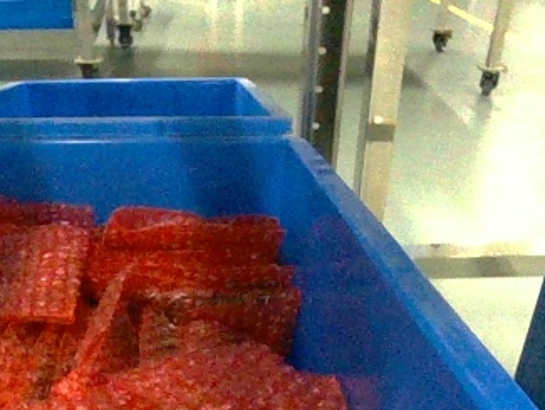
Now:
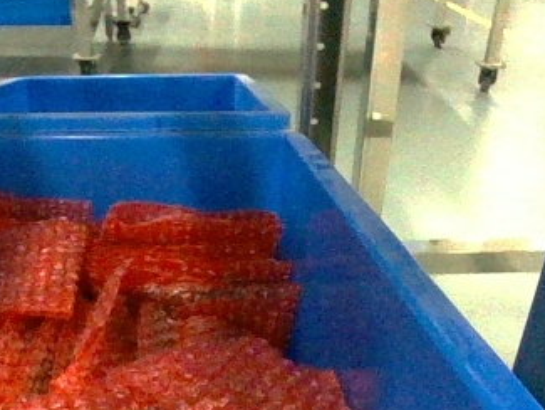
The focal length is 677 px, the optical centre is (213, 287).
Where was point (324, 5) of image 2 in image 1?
[326, 10]
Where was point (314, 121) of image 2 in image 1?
[316, 126]
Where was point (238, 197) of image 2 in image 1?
[240, 202]
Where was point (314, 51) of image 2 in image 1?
[316, 55]
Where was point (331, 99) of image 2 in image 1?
[332, 104]
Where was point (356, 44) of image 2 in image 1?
[357, 48]
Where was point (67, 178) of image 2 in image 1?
[69, 183]
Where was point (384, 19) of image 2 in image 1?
[386, 23]
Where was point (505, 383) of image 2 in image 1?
[507, 391]
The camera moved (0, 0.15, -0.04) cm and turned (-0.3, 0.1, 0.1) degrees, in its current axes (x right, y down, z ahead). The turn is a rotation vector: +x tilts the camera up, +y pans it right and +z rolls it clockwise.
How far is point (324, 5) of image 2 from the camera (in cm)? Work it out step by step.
Same point in image 1: (326, 10)
Lens distortion: small
Without the rotation = (326, 10) rotated by (0.3, -0.1, -0.1) degrees = (325, 6)
Parallax in x = 325 - 324 = 1 px, too small to triangulate
Estimated depth ≈ 78.2 cm
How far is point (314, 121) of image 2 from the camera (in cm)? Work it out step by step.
Same point in image 1: (316, 126)
Lens distortion: small
Without the rotation = (316, 126) rotated by (0.3, -0.1, -0.1) degrees = (315, 122)
Parallax in x = 315 - 314 = 1 px, too small to triangulate
Estimated depth ≈ 84.2 cm
